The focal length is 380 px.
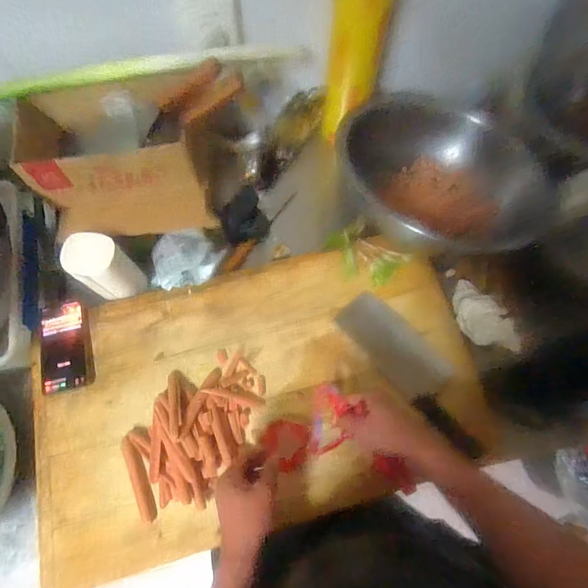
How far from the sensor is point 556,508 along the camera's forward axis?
1303 mm

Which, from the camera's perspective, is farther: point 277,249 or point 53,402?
point 277,249

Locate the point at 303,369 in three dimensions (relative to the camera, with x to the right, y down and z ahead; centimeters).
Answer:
(1.6, 13.3, 67.6)

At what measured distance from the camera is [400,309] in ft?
2.383

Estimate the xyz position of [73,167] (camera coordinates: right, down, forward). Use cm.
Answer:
(-35.8, -20.5, 62.4)

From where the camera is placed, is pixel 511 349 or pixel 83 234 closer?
pixel 83 234

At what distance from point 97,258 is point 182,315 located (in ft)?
0.568

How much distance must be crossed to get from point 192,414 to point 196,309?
7.62 inches

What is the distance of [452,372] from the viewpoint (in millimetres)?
681

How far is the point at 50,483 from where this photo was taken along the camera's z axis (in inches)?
23.85

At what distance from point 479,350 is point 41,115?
0.897 meters

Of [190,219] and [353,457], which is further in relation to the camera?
[190,219]

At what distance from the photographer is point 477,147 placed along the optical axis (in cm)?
82.8

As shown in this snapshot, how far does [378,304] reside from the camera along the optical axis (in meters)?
0.734

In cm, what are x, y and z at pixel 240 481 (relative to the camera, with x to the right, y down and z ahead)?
(-6.8, 23.6, 48.4)

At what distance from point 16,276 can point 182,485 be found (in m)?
0.458

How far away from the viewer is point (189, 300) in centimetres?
72.1

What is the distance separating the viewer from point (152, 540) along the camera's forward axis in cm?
57.9

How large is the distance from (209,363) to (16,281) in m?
0.364

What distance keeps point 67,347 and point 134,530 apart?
1.049 feet

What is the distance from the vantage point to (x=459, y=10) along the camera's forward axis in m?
1.014
